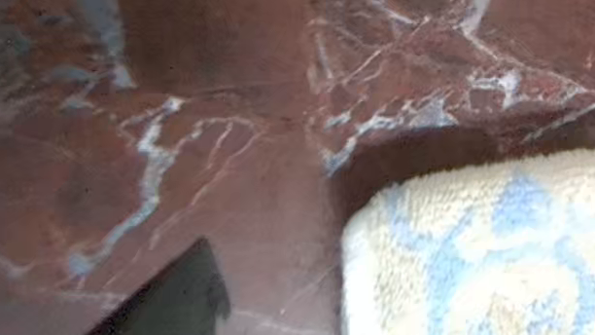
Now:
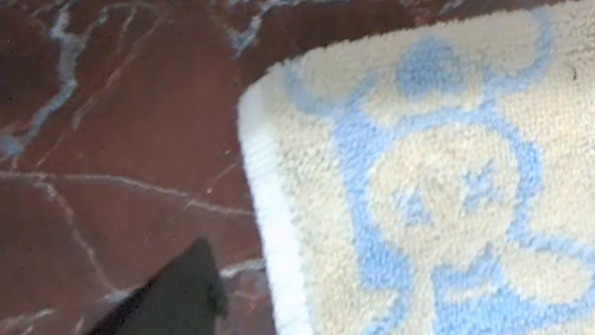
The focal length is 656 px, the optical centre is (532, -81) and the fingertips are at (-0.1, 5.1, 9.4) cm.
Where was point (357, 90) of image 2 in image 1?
[456, 227]
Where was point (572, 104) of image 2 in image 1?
out of view
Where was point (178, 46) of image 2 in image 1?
[270, 164]
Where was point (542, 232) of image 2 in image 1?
out of view
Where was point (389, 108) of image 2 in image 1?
[480, 244]
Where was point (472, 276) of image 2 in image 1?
out of view
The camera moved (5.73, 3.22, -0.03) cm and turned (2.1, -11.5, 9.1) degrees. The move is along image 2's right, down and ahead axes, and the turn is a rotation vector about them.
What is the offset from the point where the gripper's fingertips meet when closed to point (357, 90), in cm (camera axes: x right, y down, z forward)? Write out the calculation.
Same point in image 1: (456, 227)
Lens distortion: small
With the camera's turn undone = (456, 227) rotated by (-2.1, 11.5, -9.1) degrees = (640, 256)
Shift in x = 640 - 357 = 283 px
Pixels from centre = 640 - 532 = 108 px
Depth = (focal length * move right - pixels from centre * move ahead) / shift = (656 * 5.73 - 108 * (-0.03)) / 283 = (3758.88 - (-3.24)) / 283 = 3762.12 / 283 = 13.3 cm
Right of the camera ≈ -3.5 cm
Down from the camera ≈ 3.2 cm
Offset = (right, down, depth) - fingertips = (-3.5, 3.2, 13.3) - (-0.1, 5.1, 9.4) = (-3.4, -1.9, 3.9) cm
Would the fingertips close on that exact spot? no
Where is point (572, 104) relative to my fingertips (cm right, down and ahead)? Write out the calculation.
Same point in image 1: out of view, so can't triangulate
Estimated depth ≈ 14.6 cm
Right of the camera ≈ 0.9 cm
Down from the camera ≈ 3.8 cm
Offset = (right, down, depth) - fingertips = (0.9, 3.8, 14.6) - (-0.1, 5.1, 9.4) = (1.0, -1.3, 5.2) cm
Would the fingertips close on that exact spot? no
